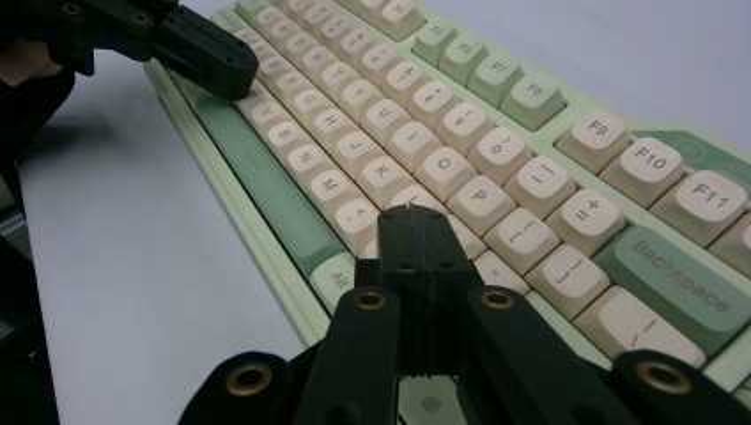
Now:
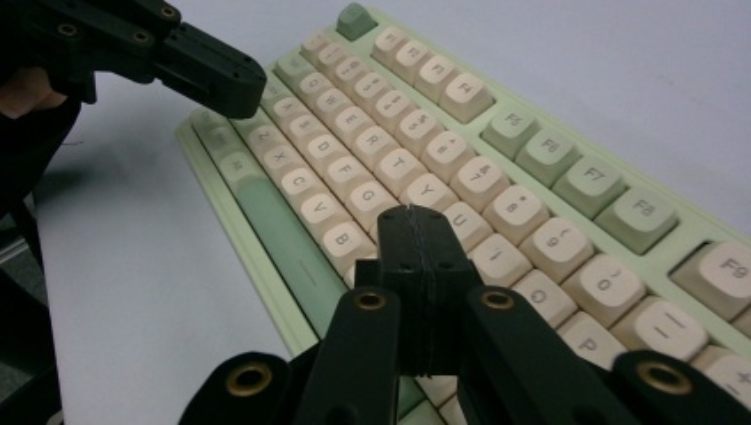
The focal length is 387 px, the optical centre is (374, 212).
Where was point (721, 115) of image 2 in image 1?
[630, 37]
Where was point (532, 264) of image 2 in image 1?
[446, 145]
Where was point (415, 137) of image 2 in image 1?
[355, 58]
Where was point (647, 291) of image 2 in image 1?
[537, 156]
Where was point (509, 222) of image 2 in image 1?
[427, 113]
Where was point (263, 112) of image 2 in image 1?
hidden
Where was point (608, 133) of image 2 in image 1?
[533, 58]
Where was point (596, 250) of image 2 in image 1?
[498, 130]
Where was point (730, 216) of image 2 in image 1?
[628, 114]
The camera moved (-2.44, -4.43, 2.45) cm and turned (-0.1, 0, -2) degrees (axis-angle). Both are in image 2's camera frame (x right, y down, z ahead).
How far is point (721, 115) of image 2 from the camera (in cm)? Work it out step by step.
Same point in image 1: (630, 37)
Lens distortion: small
Without the rotation = (630, 37) rotated by (0.1, 0, 2) degrees = (636, 45)
Shift in x = 636 - 721 = -85 px
Pixels from centre = 636 - 374 = 262 px
Depth = (focal length · move right - pixels from centre · move ahead) / shift = (387 · (-2.44) - 262 · 2.45) / (-85) = (-944.28 - 641.9) / (-85) = -1586.18 / (-85) = 18.7 cm
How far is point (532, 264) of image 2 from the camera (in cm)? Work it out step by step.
Same point in image 1: (446, 145)
Lens distortion: small
Without the rotation = (446, 145) rotated by (0.1, 0, 2) degrees = (448, 147)
Shift in y = 147 - 264 = -117 px
Pixels from centre = 147 - 212 = -65 px
Depth = (focal length · move down - pixels from centre · move ahead) / shift = (387 · (-4.43) - (-65) · 2.45) / (-117) = (-1714.41 - (-159.25)) / (-117) = -1555.16 / (-117) = 13.3 cm
